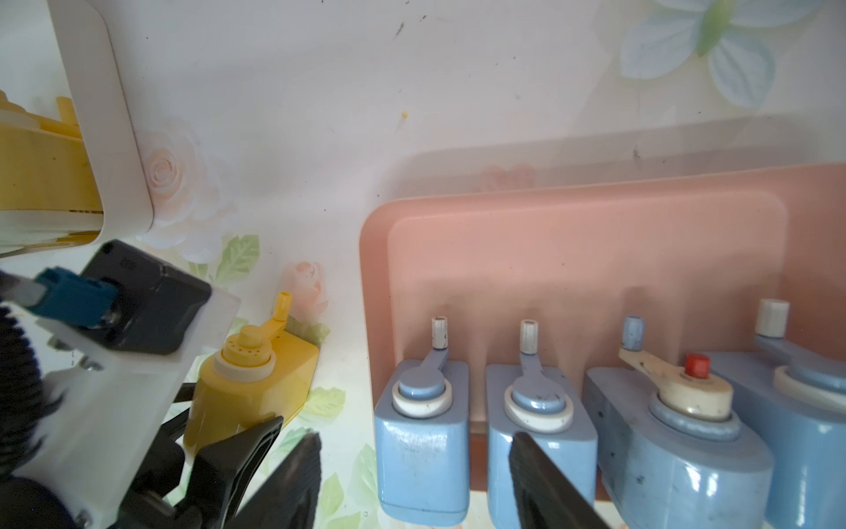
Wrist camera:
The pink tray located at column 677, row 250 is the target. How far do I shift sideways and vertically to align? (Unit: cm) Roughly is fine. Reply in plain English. That's 17 cm to the right and 2 cm up.
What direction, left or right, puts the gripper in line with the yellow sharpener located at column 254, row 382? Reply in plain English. My answer: left.
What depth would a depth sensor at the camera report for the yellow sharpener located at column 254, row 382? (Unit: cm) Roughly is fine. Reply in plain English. It's about 18 cm away.
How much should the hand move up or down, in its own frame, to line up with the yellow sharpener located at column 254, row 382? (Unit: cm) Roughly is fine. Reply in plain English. For the arm to point straight at the yellow sharpener located at column 254, row 382, its up/down shift in gripper coordinates is 5 cm down.
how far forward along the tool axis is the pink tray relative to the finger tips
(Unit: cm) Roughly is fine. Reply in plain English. That'd be 12 cm.
